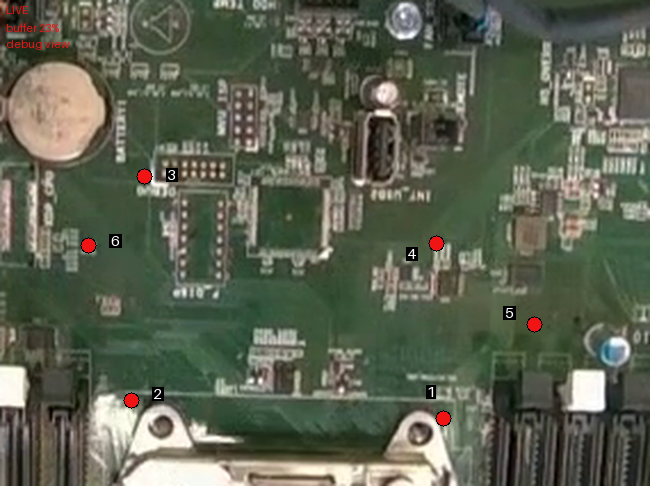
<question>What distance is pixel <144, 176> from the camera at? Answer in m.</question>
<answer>About 0.188 m</answer>
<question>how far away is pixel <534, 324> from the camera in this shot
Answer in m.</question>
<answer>About 0.200 m</answer>
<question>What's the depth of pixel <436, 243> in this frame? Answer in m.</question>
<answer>About 0.196 m</answer>
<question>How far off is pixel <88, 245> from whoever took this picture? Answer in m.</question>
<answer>About 0.188 m</answer>
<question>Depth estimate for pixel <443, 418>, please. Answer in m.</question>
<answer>About 0.200 m</answer>
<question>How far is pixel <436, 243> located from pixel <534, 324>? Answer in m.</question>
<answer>About 0.028 m</answer>
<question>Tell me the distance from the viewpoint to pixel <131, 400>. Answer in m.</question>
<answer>About 0.193 m</answer>
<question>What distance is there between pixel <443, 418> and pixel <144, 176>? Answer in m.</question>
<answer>About 0.083 m</answer>
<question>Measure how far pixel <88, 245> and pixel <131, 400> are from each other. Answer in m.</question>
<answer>About 0.035 m</answer>
